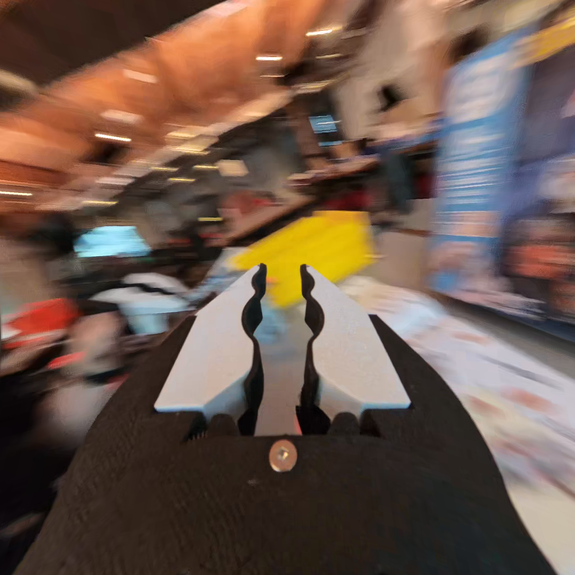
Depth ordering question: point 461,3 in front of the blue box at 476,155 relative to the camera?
no

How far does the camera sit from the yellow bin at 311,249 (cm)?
45.2 centimetres

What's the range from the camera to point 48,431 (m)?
0.318 metres

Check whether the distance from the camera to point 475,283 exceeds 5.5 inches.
yes

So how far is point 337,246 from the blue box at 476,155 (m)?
0.256 metres

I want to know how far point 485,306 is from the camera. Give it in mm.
232 millimetres

